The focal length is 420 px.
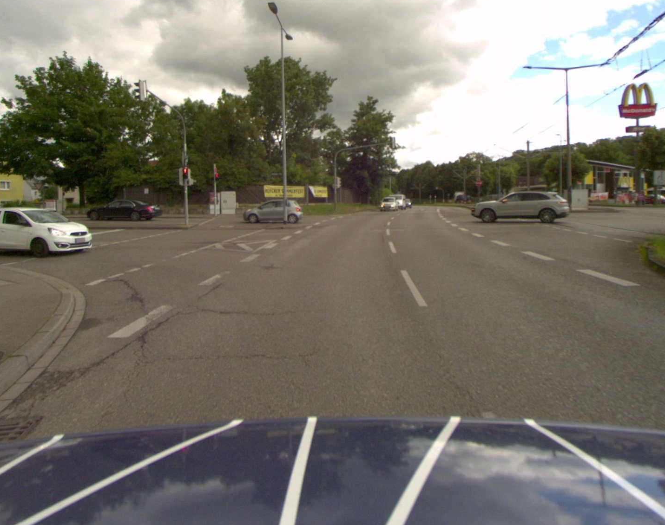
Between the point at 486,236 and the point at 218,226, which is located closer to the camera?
the point at 486,236

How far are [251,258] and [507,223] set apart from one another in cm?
1728

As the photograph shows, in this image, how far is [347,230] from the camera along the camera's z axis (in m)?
21.8

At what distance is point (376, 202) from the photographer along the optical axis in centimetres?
5650

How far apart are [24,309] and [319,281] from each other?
521 cm

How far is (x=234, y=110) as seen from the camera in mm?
34008

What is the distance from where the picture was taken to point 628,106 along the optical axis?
51635 millimetres

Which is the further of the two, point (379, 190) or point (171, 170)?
point (379, 190)

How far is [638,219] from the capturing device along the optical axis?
25395mm

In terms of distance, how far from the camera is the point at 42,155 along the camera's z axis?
34429 millimetres

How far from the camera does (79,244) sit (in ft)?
41.8

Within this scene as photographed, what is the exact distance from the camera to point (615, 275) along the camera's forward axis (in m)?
8.65

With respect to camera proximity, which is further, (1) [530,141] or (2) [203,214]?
(1) [530,141]

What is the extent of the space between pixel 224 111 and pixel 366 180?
65.3 feet

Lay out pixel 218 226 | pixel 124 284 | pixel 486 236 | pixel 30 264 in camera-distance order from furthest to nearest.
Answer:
pixel 218 226, pixel 486 236, pixel 30 264, pixel 124 284

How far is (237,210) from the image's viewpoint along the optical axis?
33.8 m

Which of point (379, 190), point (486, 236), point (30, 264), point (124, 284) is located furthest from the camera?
point (379, 190)

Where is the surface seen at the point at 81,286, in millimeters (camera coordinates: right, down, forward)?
(-5245, 476, 8720)

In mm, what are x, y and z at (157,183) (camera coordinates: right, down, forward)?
(-14415, -6508, 33492)

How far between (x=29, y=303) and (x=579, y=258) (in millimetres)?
12026

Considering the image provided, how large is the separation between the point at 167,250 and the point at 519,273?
1074cm

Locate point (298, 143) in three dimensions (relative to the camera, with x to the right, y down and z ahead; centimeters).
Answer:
(-441, -1498, 5131)

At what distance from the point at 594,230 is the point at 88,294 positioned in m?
19.9
